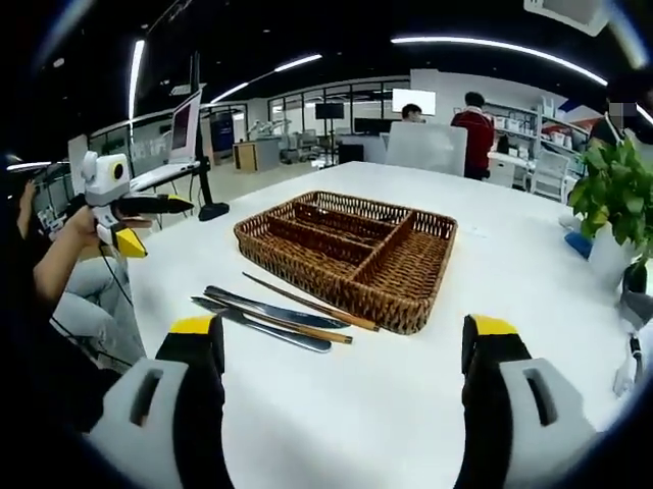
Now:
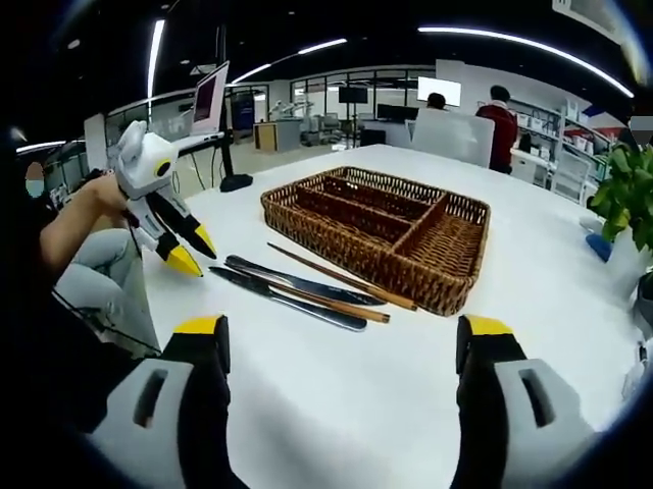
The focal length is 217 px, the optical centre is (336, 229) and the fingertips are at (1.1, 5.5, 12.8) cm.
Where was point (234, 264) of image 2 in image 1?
[212, 294]
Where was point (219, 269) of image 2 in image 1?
[200, 299]
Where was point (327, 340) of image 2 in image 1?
[296, 361]
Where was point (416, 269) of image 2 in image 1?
[373, 294]
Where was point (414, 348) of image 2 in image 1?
[376, 367]
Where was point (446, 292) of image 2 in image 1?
[404, 314]
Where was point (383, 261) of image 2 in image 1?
[343, 288]
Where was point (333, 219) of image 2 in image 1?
[302, 246]
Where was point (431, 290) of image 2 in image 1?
[389, 312]
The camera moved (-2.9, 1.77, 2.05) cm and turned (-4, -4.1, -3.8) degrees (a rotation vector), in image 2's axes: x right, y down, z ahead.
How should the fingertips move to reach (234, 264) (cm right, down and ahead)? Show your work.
In image 1: (212, 294)
Lens distortion: too large to triangulate
Depth by eye ≈ 28.1 cm
Right of the camera ≈ -14.6 cm
Down from the camera ≈ 5.0 cm
Offset = (right, down, depth) − fingertips = (-14.6, 5.0, 28.1) − (1.1, 5.5, 12.8) = (-15.7, -0.5, 15.3) cm
Between the fingers? no
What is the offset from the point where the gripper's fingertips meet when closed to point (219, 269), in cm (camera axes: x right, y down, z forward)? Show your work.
In image 1: (200, 299)
Lens distortion: too large to triangulate
Depth by eye ≈ 26.9 cm
Right of the camera ≈ -16.4 cm
Down from the camera ≈ 5.7 cm
Offset = (right, down, depth) − fingertips = (-16.4, 5.7, 26.9) − (1.1, 5.5, 12.8) = (-17.5, 0.2, 14.1) cm
Between the fingers? no
